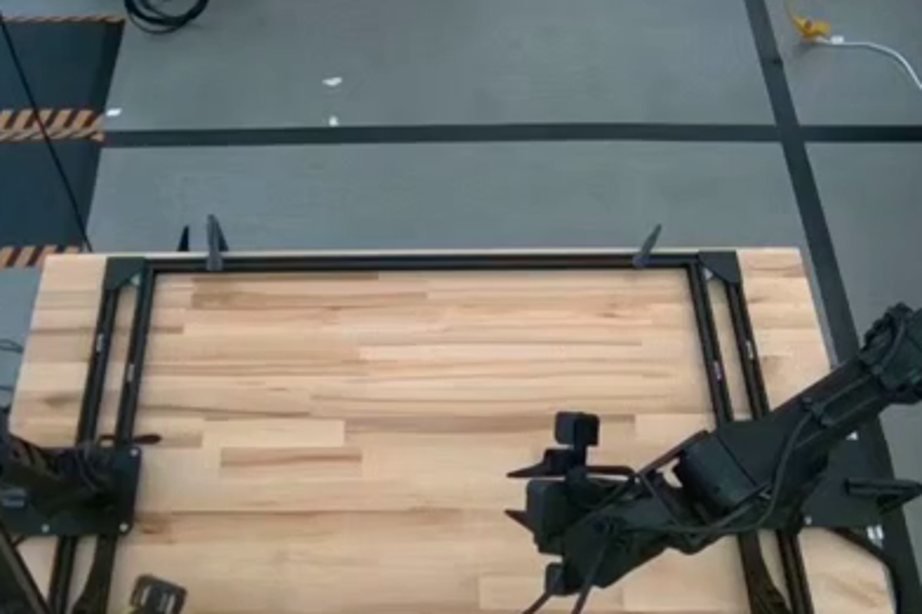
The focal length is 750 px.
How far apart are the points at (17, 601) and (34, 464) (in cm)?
20.8
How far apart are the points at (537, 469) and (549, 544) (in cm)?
10.9
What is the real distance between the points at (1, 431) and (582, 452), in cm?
55.0
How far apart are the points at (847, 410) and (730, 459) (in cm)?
10.8
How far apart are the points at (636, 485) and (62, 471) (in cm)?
64.2
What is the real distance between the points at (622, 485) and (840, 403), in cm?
19.8
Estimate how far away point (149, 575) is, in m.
0.819
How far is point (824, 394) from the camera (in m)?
0.634
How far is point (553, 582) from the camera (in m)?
0.735
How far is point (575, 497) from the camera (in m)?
0.699
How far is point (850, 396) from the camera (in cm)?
62.9
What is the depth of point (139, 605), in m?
0.806
